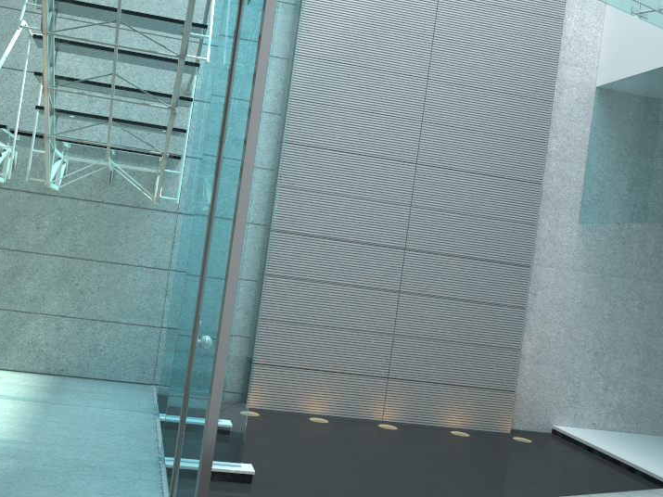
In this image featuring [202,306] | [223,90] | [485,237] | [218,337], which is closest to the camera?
[218,337]

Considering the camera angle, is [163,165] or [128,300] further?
[128,300]

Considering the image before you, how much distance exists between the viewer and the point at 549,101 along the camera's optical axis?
618cm

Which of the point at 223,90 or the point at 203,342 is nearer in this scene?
the point at 203,342

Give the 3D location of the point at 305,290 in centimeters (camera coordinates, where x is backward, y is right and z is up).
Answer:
(-577, -18, -29)

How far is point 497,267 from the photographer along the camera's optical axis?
6101 millimetres

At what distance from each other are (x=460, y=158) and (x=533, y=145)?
0.58 meters

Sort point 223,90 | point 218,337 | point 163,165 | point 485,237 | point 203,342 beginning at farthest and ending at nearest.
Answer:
point 485,237
point 163,165
point 223,90
point 203,342
point 218,337

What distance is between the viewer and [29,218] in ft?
18.0

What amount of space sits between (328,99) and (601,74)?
2218mm

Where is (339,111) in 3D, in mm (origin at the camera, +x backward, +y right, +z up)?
(-5794, 59, 968)

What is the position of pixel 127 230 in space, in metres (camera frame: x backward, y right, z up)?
(-5.64, -1.41, 0.13)

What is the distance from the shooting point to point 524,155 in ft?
20.1

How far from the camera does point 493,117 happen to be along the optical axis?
6067 millimetres

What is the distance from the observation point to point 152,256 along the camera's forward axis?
5689 millimetres

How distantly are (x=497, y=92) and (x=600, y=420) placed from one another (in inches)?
106

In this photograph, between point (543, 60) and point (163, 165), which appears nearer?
point (163, 165)

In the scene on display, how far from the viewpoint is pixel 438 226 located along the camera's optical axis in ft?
19.7

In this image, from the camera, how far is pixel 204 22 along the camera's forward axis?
4.59 meters

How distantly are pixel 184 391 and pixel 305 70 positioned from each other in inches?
130

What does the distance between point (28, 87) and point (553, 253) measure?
404 cm

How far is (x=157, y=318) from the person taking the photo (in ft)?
18.7

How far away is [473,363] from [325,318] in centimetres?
116
